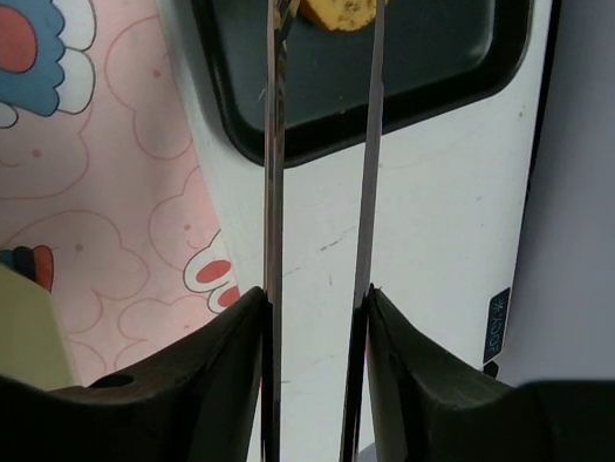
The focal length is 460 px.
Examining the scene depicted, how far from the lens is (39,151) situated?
22.6cm

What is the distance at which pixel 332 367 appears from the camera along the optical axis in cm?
41.1

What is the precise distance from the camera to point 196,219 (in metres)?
0.283

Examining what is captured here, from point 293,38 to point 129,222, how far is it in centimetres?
14.0

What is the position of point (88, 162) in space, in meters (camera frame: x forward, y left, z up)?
(0.239, 0.111, 0.035)

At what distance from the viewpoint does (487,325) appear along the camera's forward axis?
0.532 metres

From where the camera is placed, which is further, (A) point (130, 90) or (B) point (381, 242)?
(B) point (381, 242)

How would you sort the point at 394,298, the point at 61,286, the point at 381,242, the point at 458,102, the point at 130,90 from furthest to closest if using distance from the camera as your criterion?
the point at 394,298, the point at 381,242, the point at 458,102, the point at 61,286, the point at 130,90

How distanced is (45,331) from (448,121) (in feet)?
0.991

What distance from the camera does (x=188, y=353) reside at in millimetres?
88

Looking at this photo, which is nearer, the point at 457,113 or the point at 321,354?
the point at 457,113

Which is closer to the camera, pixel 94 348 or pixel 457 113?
pixel 94 348

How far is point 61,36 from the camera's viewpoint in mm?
212

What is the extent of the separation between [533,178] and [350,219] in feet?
0.780

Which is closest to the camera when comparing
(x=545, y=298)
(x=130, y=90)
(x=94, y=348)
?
(x=130, y=90)

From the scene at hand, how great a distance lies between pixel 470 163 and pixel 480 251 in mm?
109

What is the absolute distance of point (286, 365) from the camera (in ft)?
1.244

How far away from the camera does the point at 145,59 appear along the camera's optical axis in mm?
232

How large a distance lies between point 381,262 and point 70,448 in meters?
0.349

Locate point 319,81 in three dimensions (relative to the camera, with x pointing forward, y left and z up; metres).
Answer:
(0.285, -0.008, 0.092)

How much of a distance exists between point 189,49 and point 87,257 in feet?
0.410

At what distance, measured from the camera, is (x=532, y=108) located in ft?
1.324

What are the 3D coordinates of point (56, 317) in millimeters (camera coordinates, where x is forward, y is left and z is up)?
(210, 112, -39)
